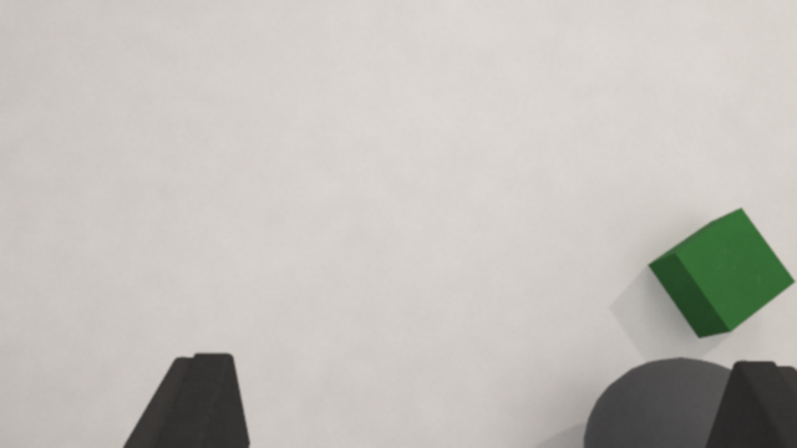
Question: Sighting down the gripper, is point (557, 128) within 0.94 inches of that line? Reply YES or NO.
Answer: NO

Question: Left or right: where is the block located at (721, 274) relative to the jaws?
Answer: I'm going with right.

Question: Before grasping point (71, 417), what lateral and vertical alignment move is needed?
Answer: Translate 4 inches to the left and 2 inches down.

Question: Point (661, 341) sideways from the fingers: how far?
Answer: 3 inches to the right to line up with point (661, 341).

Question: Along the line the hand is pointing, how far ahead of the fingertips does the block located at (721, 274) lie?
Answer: 4 inches in the pointing direction.

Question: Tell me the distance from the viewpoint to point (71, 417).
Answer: That's 7 inches.

